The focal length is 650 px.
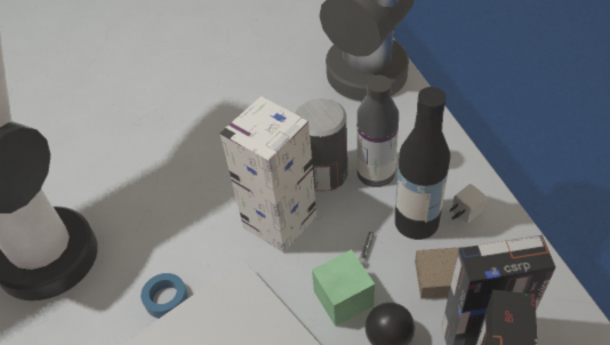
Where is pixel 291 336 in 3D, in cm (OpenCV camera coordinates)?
(-1.3, 18.2, 72.9)

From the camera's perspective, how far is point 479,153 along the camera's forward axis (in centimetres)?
91.6

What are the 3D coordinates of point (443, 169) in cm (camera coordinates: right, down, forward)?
(15.9, -0.3, 73.0)

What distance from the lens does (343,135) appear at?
2.686ft

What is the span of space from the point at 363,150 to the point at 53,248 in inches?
15.39

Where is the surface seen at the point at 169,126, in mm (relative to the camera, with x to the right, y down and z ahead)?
(-199, -69, 987)

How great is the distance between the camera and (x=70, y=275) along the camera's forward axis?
80.7 cm

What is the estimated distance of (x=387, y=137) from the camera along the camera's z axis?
81.3 cm

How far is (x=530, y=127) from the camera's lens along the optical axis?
218.9 cm

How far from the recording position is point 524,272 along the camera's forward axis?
1.959ft

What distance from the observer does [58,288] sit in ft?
2.650

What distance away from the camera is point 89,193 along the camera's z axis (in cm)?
91.7

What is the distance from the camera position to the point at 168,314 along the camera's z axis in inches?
29.85

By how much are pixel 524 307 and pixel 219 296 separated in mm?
355
